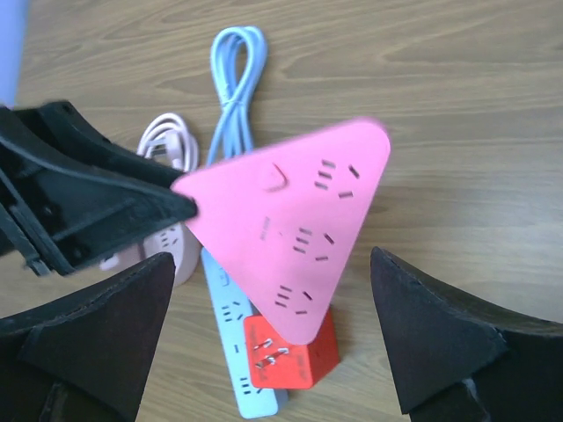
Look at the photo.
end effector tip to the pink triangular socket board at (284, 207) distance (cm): 5.8
